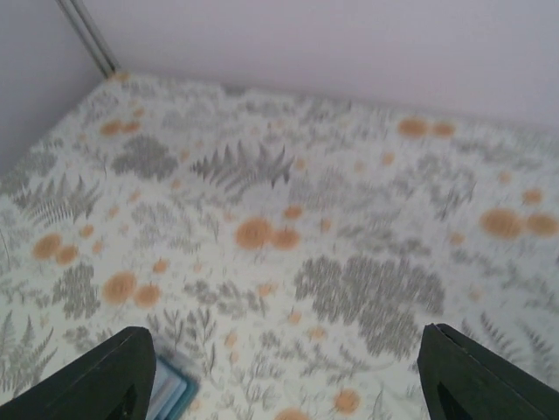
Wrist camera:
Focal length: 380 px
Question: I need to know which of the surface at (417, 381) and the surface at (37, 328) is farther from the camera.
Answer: surface at (37, 328)

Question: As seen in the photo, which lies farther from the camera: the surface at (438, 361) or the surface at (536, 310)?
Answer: surface at (536, 310)

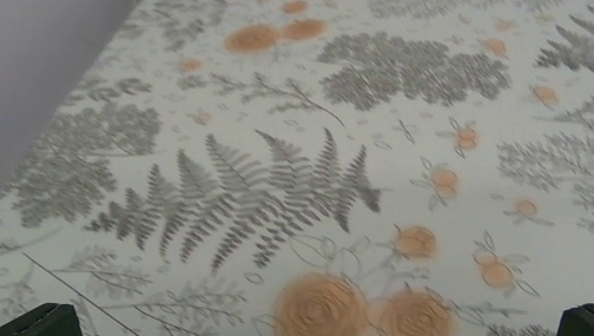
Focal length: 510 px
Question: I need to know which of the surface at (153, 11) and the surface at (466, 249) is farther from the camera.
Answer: surface at (153, 11)

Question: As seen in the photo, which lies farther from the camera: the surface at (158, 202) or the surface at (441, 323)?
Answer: surface at (158, 202)

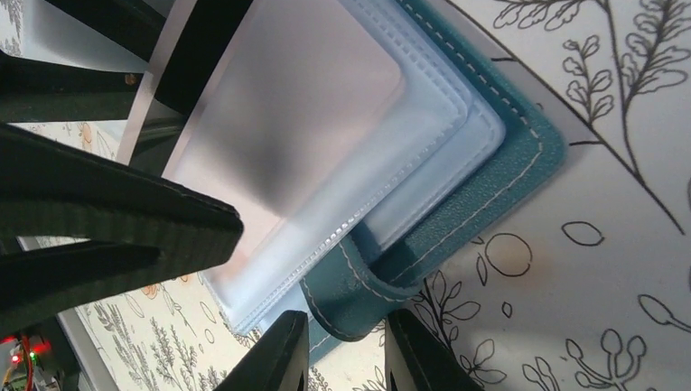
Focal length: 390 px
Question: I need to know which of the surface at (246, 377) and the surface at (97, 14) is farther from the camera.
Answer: surface at (97, 14)

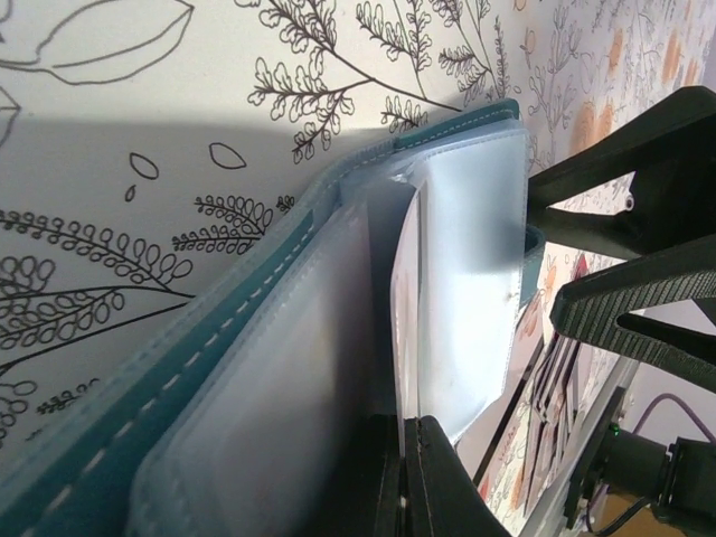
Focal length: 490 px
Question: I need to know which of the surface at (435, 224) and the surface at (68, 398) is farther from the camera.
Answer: surface at (435, 224)

